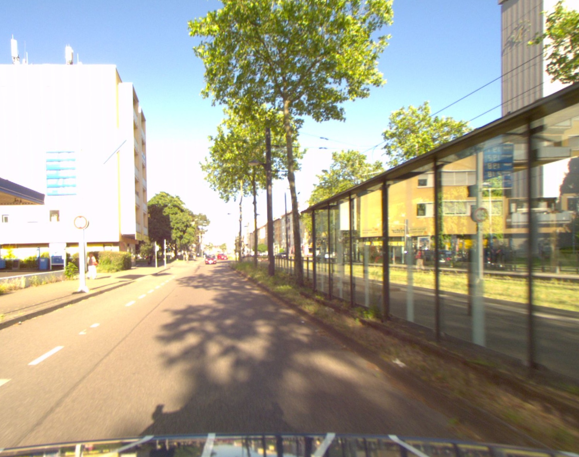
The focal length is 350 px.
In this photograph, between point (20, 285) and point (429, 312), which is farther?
point (20, 285)

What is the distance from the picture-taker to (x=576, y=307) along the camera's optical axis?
10.3 m

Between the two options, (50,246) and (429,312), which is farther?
(50,246)

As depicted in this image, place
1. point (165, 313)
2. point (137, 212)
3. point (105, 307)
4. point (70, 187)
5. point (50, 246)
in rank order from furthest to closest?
1. point (137, 212)
2. point (50, 246)
3. point (70, 187)
4. point (105, 307)
5. point (165, 313)

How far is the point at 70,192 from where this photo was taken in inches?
505

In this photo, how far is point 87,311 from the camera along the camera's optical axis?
31.3ft

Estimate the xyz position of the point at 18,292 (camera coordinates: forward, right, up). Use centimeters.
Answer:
(1273, -1158, -265)

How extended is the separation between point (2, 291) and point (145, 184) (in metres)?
32.0

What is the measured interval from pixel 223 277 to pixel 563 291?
15.9 m

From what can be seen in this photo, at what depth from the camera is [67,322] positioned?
25.6 ft

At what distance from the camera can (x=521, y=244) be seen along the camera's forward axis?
155 ft

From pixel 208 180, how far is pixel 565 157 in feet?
111

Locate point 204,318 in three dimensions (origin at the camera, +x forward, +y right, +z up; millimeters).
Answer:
(8491, -2197, -2268)

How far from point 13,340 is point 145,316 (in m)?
3.21

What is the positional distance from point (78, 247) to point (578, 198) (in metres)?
52.8

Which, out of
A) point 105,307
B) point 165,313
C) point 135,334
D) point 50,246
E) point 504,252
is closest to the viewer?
point 135,334

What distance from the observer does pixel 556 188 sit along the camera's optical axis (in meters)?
45.2

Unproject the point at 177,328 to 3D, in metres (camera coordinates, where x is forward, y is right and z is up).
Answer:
(7.40, -2.55, -2.23)

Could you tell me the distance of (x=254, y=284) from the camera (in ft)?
55.8

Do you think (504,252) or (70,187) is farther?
(504,252)

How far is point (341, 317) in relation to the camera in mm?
7355

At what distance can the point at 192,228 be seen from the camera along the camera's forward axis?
69.8 m

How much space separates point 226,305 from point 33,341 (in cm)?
566
